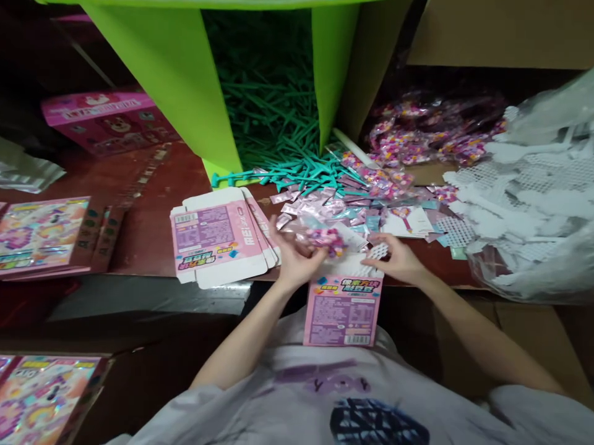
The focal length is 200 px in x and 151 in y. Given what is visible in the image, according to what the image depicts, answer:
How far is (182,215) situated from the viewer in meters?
0.469

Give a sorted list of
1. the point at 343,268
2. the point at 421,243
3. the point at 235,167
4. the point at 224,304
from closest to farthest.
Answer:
the point at 343,268 < the point at 421,243 < the point at 235,167 < the point at 224,304

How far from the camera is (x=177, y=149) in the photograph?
1.942 feet

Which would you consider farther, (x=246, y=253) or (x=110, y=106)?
(x=110, y=106)

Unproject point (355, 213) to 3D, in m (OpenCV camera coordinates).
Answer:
(0.133, -0.027, 0.437)

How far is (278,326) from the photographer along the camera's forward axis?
1.387ft

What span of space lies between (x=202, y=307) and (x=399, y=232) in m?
1.045

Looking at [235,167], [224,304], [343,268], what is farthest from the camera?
[224,304]

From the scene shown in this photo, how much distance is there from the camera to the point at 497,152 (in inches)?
16.27

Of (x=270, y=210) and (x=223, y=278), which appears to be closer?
(x=223, y=278)

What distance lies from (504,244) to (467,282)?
146mm

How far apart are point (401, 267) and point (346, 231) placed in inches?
5.97

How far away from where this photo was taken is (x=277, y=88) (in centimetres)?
49.6

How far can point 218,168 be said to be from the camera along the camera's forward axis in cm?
53.1

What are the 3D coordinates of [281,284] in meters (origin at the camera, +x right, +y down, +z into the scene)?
(-0.022, 0.121, 0.297)

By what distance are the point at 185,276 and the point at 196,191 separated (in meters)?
0.271

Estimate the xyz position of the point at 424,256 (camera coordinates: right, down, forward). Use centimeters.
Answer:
(29.3, 10.2, 42.8)

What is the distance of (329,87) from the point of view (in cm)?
40.6

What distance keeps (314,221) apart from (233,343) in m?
0.305

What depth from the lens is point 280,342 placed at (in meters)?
0.401

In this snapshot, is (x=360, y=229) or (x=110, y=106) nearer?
(x=360, y=229)

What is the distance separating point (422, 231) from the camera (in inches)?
16.49

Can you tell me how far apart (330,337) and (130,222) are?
1.764 ft
